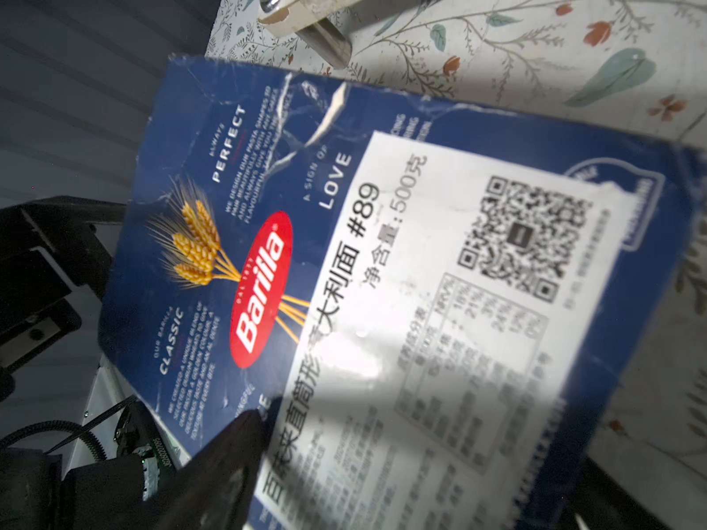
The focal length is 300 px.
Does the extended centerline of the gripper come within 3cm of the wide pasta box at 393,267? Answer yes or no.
no
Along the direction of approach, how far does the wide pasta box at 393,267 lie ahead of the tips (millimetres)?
7mm
